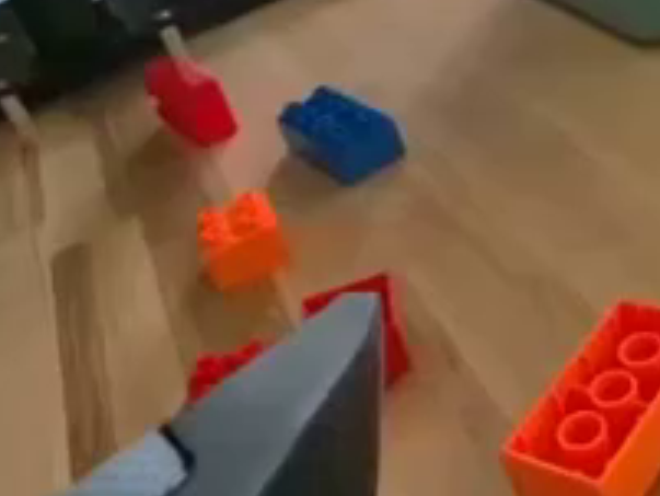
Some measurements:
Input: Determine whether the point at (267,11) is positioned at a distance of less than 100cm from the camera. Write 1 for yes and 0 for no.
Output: 1
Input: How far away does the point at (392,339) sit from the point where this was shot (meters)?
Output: 0.355m from the camera.
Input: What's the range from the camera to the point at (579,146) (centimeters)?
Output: Depth: 43.6cm.
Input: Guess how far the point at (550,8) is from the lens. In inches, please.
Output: About 22.1in from the camera.
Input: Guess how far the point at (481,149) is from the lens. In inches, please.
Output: Approximately 18.2in.
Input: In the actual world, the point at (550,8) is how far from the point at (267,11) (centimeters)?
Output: Somewhere around 22.7cm.
